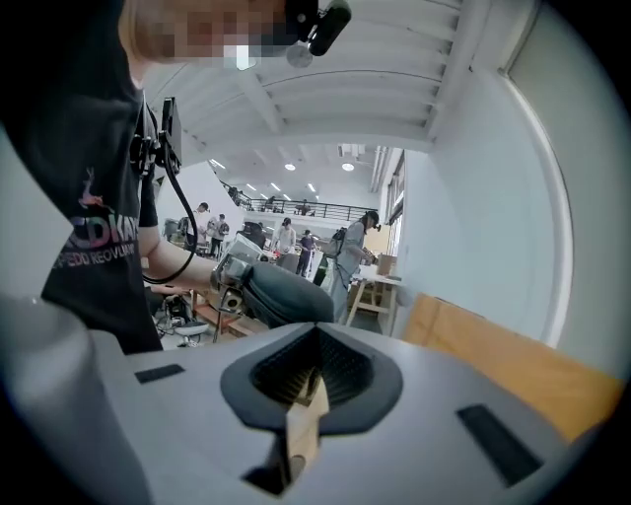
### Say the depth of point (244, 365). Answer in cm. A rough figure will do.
5 cm.

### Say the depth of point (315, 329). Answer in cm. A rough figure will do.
10 cm.

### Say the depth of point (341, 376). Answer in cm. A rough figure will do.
8 cm.

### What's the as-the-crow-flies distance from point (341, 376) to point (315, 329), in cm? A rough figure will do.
3 cm.

